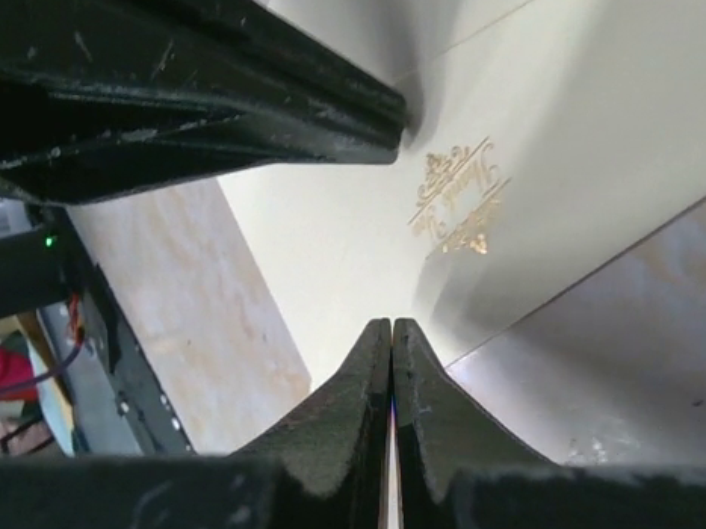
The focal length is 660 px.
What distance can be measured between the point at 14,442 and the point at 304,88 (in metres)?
3.261

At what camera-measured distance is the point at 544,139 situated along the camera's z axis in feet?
0.380

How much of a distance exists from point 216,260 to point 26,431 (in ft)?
10.189

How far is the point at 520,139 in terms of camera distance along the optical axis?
120 mm

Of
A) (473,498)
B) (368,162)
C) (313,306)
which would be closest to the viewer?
(473,498)

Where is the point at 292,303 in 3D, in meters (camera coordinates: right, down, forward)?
(-0.020, 0.013, 0.230)

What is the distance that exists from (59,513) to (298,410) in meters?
0.062

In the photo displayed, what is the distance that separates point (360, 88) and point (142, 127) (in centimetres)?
4.2

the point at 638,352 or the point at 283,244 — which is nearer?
the point at 638,352

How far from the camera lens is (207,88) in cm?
11.1

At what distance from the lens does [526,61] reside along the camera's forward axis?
0.374ft

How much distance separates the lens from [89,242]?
1.648 ft

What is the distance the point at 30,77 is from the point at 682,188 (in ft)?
0.320

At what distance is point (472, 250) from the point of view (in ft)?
0.464

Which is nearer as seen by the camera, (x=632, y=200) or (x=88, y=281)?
(x=632, y=200)

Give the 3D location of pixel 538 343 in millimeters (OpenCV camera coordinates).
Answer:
(39, 16, 133)

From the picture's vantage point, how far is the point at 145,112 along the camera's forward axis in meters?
0.124

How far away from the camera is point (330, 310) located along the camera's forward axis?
0.208 metres

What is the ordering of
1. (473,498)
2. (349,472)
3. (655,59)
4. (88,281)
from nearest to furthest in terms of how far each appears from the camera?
(473,498) → (349,472) → (655,59) → (88,281)

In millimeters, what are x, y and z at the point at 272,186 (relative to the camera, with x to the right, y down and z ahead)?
(-26, -26, 216)

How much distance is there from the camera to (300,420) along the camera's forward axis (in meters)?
0.090

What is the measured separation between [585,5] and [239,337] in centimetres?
21.7
